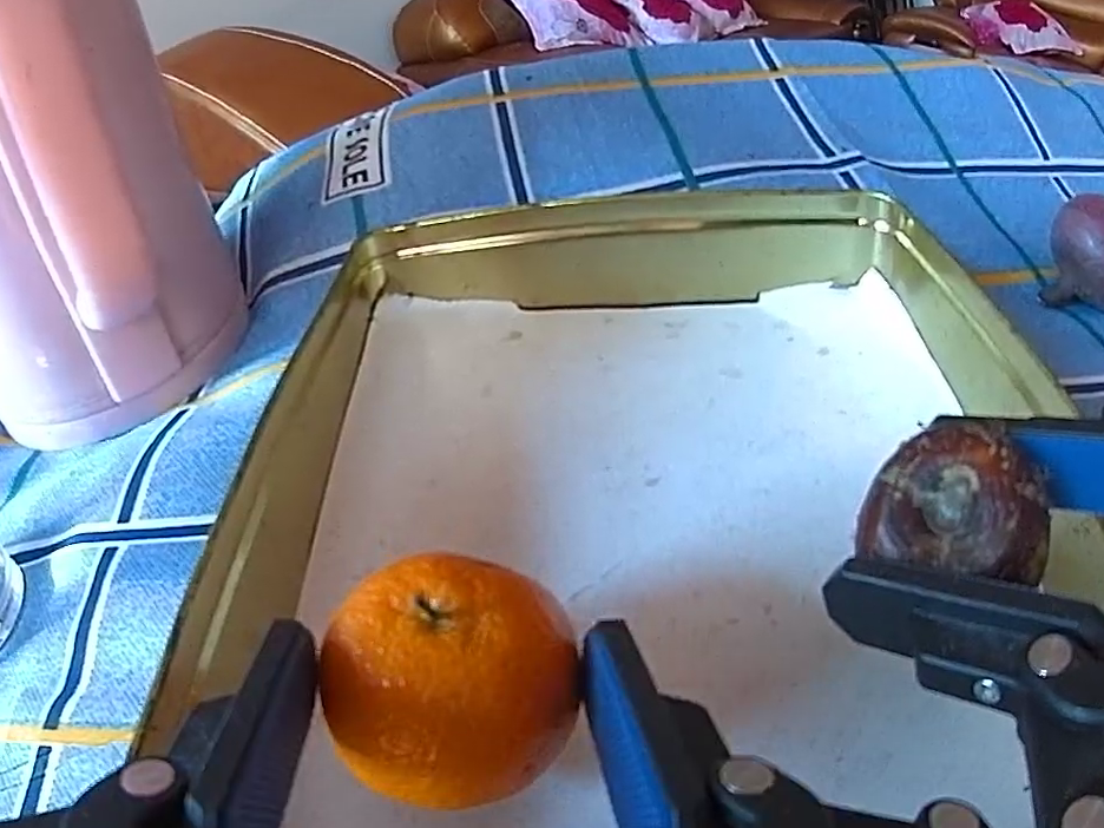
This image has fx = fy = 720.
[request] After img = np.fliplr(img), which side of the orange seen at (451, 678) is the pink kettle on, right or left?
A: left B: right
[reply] B
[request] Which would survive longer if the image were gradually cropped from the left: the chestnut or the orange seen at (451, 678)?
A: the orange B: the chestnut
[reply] B
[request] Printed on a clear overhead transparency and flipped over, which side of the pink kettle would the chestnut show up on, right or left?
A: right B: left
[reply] B
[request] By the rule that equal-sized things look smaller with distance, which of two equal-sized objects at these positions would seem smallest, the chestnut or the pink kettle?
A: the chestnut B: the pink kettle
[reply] B
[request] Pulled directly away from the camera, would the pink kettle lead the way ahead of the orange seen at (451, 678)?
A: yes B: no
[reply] A
